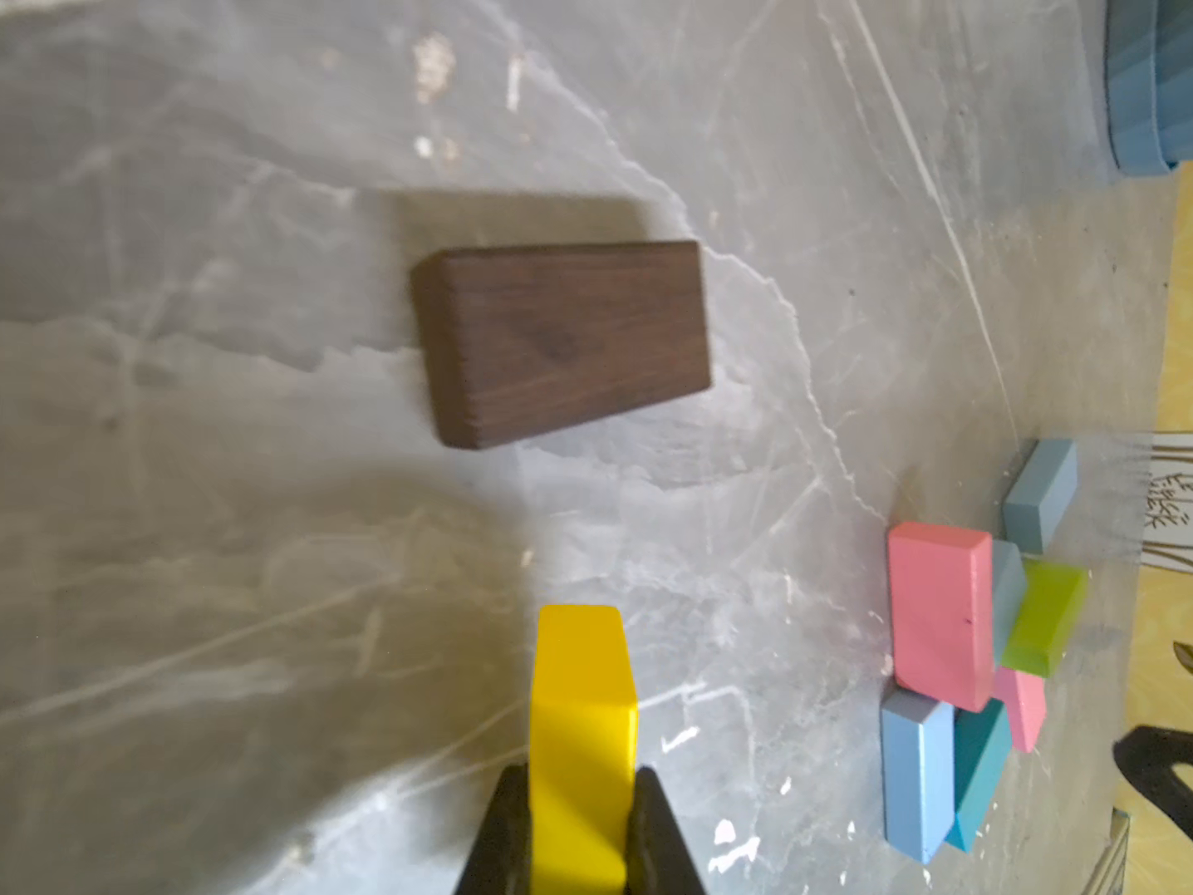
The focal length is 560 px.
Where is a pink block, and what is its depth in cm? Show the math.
Position in the image: (942, 625)
Edges: (939, 526), (943, 701)
Span in pixels = √((943 - 939)² + (701 - 526)²) = 175 px
Actual span ≈ 6.2 cm
Depth = focal length · actual span / span in pixels = 560 · 6.2 / 175 = 19.8 cm
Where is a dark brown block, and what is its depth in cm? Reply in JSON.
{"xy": [560, 334], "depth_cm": 9.7}
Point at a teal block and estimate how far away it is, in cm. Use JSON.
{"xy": [981, 729], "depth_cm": 25.6}
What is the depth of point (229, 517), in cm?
8.2
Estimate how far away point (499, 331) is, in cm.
9.0
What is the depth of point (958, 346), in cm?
23.2
